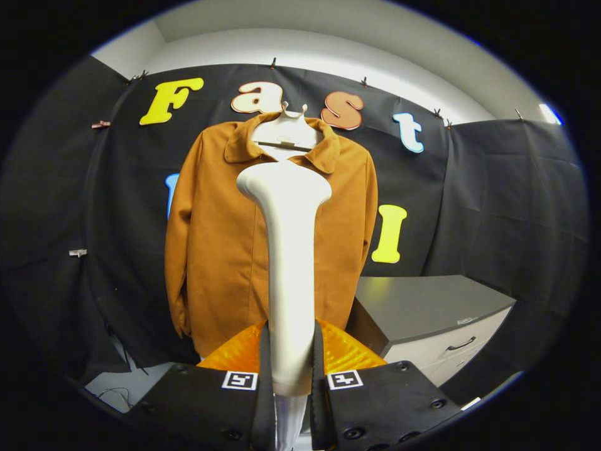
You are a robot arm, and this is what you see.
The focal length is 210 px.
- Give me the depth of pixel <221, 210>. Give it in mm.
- Looking through the camera, pixel <221, 210> is about 365 mm away.
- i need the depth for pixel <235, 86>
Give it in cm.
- Looking through the camera, pixel <235, 86> is about 69.3 cm away.
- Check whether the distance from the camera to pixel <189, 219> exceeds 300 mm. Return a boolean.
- true
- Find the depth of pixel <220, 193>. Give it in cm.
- The estimated depth of pixel <220, 193> from the camera is 36.4 cm.
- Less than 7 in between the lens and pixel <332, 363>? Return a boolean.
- true
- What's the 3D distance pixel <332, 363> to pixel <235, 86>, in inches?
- The distance of pixel <332, 363> from pixel <235, 86> is about 41.9 in.
